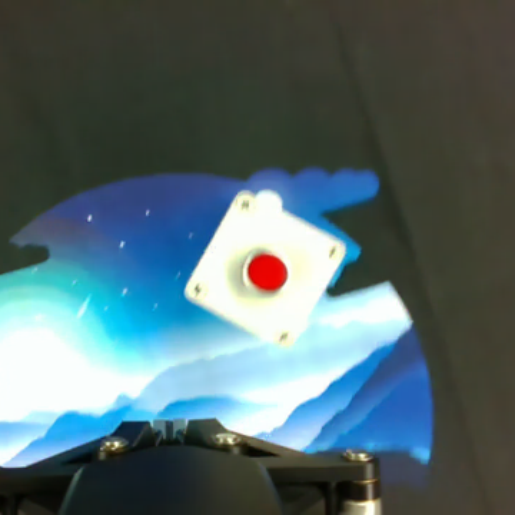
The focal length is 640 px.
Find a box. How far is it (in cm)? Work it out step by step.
Location: (222, 281)
Edge pixels: (214, 236), (320, 295)
Apparent size = √((320 − 214)² + (295 − 236)²) = 121 px
True size ≈ 7.3 cm
Depth = focal length × true size ÷ apparent size = 640 × 7.3 ÷ 121 = 38.6 cm
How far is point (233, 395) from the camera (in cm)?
47.5
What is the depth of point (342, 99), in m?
0.462
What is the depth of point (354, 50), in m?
0.459
